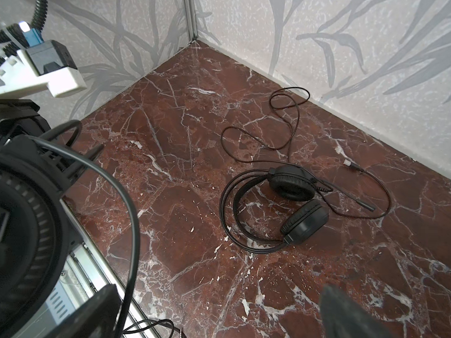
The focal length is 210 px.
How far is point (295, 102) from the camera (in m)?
0.661
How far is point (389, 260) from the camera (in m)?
0.443
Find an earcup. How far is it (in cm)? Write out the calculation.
Pixel: (308, 209)
Edge pixels: (280, 231), (318, 201)
Span in pixels = sqrt((318 - 280)**2 + (231 - 201)**2) = 48 px
True span ~ 9.5 cm
Distance = focal length * true span / span in pixels = 210 * 9.5 / 48 = 41.6 cm
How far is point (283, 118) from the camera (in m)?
0.635
